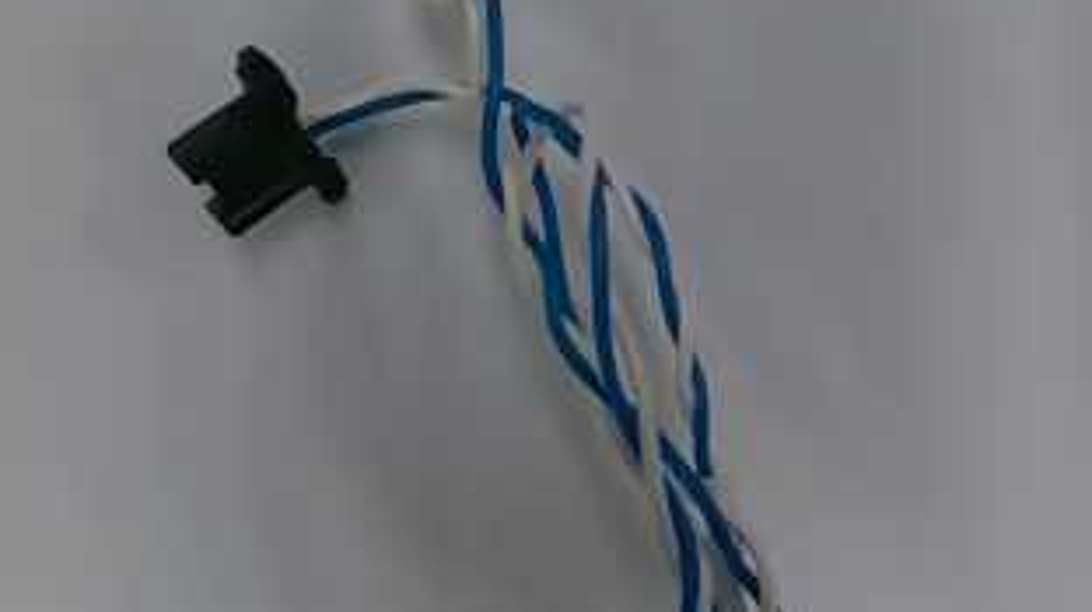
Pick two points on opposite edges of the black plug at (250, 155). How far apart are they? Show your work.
True span ≈ 1.0 cm
Edge pixels: (204, 189), (300, 119)
Span in the image = √((300 − 204)² + (189 − 119)²) = 119 px
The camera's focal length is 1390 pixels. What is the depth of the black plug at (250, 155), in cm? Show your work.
Depth = focal length × true span / span in the image = 1390 × 1.0 / 119 = 11.7 cm
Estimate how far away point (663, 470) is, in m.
0.123
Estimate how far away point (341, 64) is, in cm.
11.2
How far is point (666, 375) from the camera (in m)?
0.120
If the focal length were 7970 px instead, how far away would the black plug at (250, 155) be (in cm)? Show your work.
Depth = focal length × true span / span in the image = 7970 × 1.0 / 119 = 67.0 cm
